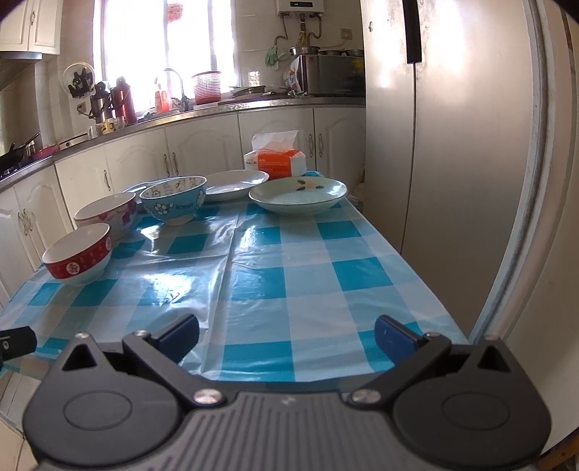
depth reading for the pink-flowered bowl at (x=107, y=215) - 13.7 inches
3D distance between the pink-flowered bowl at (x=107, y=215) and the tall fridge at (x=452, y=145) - 28.7 inches
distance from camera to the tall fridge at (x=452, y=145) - 20.9 inches
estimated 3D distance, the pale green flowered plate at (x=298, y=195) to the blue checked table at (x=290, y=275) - 9.4 inches
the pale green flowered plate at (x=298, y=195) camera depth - 19.0 inches
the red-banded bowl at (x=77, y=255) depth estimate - 9.4 inches
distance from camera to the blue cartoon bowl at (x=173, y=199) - 14.6 inches
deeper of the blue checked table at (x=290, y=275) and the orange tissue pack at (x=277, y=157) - The orange tissue pack
